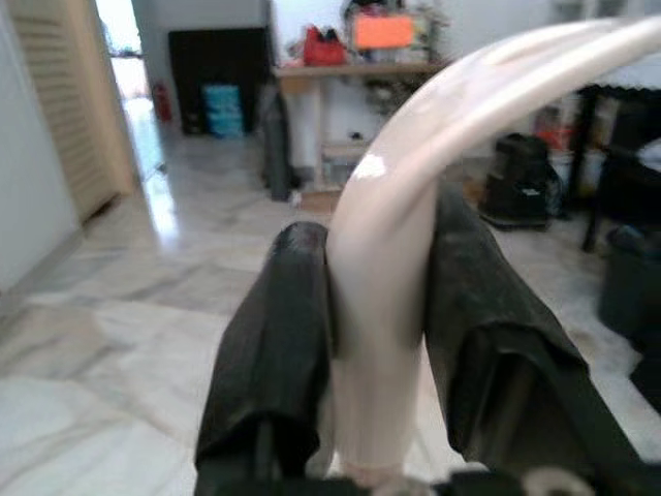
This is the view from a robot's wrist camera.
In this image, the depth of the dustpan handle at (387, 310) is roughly 7.5 cm.
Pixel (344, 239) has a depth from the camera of 7.2 cm.
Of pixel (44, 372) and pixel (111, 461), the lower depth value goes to pixel (111, 461).
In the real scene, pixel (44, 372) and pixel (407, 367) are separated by 129.6 cm, point to point.
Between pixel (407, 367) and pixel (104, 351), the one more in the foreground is pixel (407, 367).
